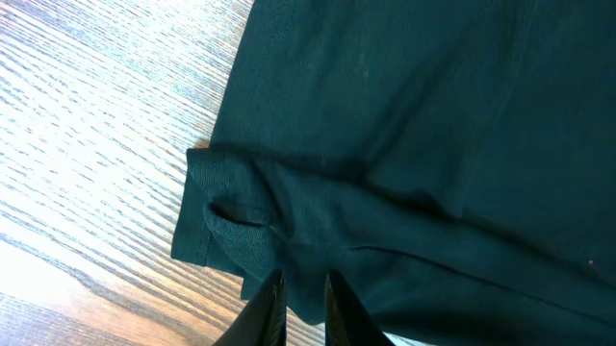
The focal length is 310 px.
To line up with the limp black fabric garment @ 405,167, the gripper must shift right.
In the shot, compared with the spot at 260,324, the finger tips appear higher.
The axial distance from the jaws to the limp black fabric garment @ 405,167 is 3.8 in.
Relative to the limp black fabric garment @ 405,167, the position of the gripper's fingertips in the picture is lower.
